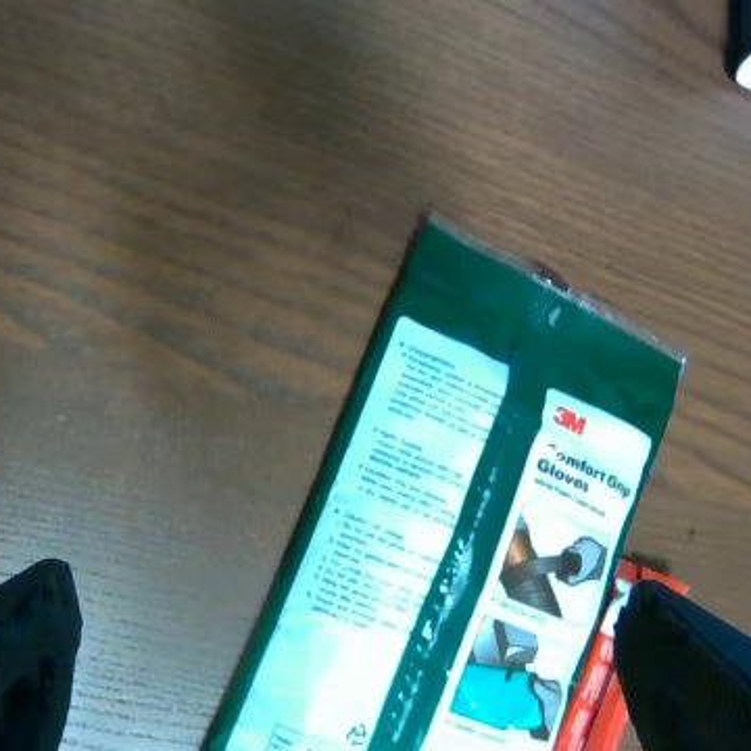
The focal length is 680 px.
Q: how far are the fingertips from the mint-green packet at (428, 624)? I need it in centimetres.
Estimated at 17.6 cm.
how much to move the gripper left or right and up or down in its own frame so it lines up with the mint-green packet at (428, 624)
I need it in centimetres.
Move the gripper 3.3 cm to the right and 12.5 cm down.
